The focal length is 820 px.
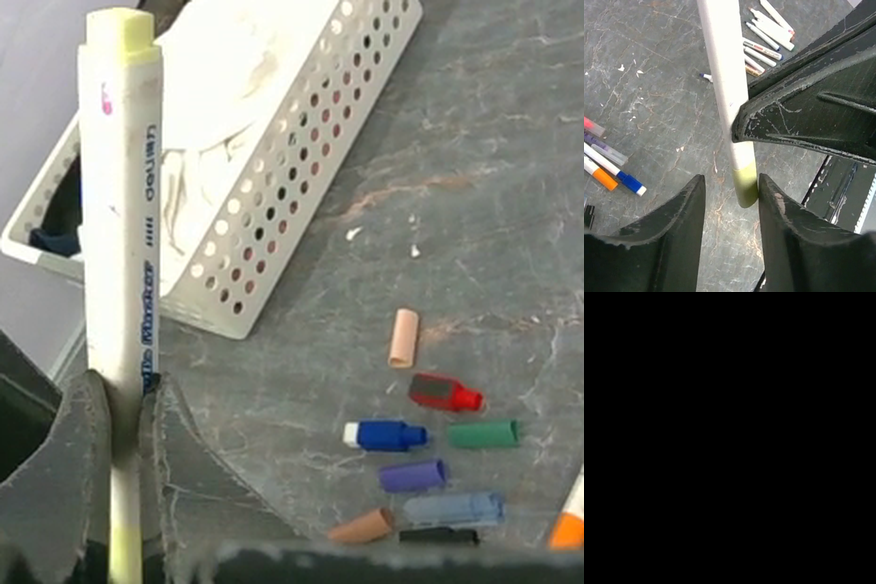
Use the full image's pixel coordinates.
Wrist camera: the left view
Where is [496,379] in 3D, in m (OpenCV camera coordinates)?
(0.097, 0.043, 0.421)

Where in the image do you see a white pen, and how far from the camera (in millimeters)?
[117, 205], 118 millimeters

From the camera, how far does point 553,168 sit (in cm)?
46.9

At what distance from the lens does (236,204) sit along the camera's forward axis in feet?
1.579

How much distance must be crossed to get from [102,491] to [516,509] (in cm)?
32.5

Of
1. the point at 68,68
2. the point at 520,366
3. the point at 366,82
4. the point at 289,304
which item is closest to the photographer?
the point at 520,366

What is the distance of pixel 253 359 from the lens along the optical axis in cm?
50.8

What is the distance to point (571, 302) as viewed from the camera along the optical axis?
0.424 metres

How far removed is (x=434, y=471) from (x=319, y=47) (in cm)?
26.0

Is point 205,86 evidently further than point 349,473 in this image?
Yes

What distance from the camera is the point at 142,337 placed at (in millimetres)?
125

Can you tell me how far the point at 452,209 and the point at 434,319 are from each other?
7.1cm

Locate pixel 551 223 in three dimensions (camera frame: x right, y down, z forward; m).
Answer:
(0.130, -0.035, 0.452)

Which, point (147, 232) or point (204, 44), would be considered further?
point (204, 44)

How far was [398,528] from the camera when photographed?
0.405 m

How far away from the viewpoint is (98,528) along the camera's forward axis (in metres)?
0.079

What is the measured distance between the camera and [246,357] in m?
0.511

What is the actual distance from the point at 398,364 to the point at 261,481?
0.099 meters
